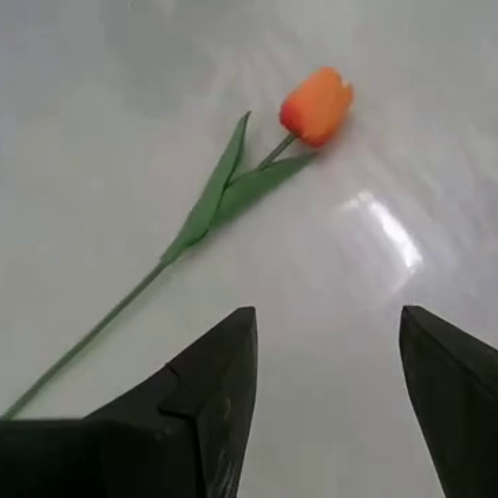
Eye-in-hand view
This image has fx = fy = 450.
1. Give me the fingertip distance to the orange tulip. Give it in mm. Format: JSON
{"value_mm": 181}
2. Give me the fingertip distance to the leaf located at (202, 213). Give it in mm. Format: JSON
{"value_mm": 177}
